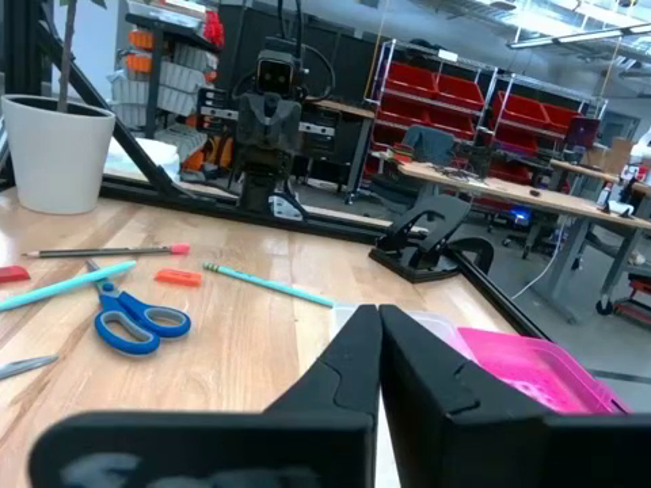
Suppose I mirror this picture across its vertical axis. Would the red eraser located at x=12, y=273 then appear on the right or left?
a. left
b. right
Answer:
b.
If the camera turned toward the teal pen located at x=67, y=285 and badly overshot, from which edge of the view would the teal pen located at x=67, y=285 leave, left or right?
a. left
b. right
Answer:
b.
